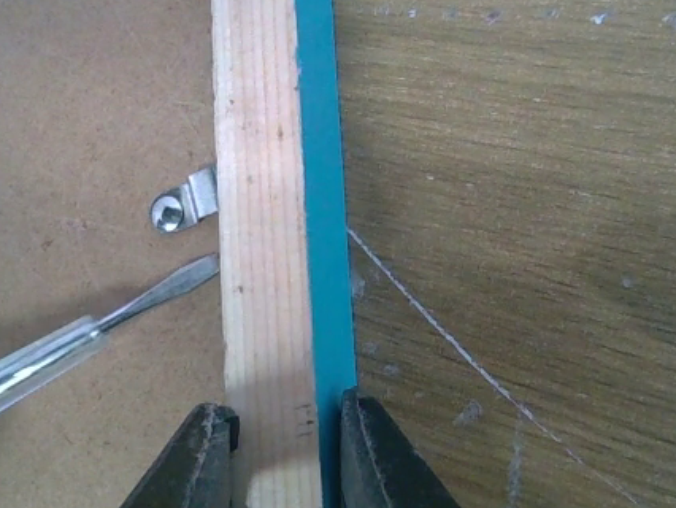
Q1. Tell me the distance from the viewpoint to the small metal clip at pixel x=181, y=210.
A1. 10.8 centimetres

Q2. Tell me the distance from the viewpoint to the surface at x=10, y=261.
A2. 12.2 centimetres

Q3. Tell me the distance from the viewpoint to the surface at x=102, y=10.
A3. 11.9 centimetres

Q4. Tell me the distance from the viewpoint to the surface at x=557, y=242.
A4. 9.7 centimetres

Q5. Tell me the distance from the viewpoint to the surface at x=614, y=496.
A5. 9.3 centimetres

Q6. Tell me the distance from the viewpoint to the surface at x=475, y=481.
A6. 9.9 centimetres

